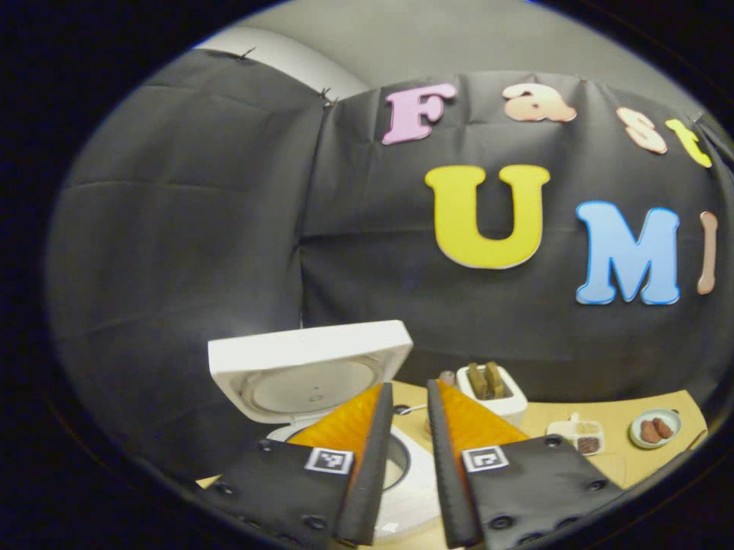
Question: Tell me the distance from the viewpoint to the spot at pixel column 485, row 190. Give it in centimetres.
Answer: 59.5cm.

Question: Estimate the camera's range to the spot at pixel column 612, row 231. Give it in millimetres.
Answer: 395mm.

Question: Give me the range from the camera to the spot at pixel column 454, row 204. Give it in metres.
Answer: 0.637m.

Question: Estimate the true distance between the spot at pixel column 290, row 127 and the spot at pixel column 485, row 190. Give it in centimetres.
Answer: 83.0cm.

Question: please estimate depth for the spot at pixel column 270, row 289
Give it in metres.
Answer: 0.826m.

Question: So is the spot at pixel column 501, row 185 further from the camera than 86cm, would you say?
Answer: No.

